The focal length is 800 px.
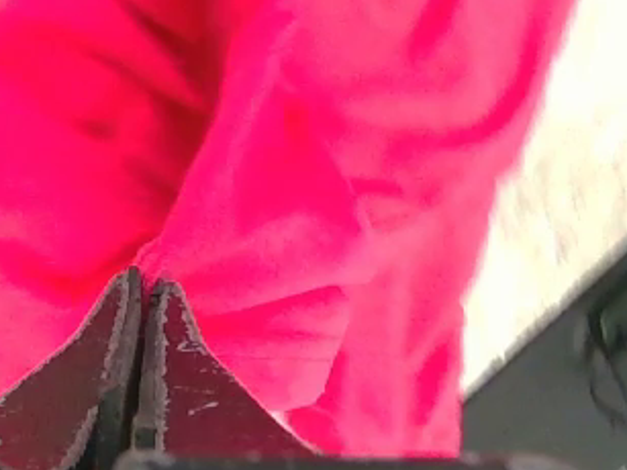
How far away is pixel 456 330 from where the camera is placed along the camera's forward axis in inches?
15.25

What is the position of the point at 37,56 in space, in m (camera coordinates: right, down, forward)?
(-0.087, -0.056, 0.241)

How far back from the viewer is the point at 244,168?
0.879ft

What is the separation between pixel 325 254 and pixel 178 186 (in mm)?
59

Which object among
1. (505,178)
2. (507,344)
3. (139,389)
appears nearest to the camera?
(139,389)

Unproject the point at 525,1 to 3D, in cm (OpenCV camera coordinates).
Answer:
(8.8, -9.9, 35.0)

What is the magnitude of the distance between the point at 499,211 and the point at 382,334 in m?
0.090

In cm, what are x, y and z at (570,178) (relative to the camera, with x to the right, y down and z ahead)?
(12.5, -2.8, 41.7)

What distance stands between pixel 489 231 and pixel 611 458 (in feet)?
0.585

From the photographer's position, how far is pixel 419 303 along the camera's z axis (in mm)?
363

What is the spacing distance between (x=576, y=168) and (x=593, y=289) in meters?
0.067

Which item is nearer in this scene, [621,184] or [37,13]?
[37,13]

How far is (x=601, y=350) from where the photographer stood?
1.489 ft

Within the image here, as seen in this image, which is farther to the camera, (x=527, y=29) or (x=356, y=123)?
(x=527, y=29)

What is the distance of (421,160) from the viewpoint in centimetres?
34.4

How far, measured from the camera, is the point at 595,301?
0.444m

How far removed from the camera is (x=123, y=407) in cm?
8.6

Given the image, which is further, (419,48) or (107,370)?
(419,48)

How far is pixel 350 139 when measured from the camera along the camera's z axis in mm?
324

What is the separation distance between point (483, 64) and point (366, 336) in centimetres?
12.3

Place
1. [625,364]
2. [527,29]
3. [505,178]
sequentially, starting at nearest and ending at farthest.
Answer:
[527,29]
[505,178]
[625,364]

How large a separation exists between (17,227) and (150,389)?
0.573 feet

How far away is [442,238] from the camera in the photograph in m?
0.360
